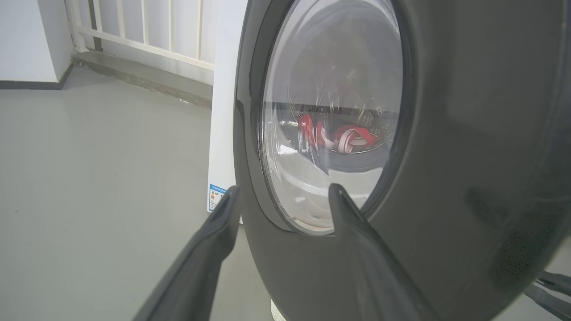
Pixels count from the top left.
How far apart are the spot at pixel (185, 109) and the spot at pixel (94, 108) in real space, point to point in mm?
438 millimetres

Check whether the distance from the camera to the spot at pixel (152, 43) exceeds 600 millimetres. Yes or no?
yes

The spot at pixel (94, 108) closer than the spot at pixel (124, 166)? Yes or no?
no

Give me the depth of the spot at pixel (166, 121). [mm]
1101 millimetres

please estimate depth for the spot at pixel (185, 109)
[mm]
1224 millimetres

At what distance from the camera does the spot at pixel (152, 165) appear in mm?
827 millimetres

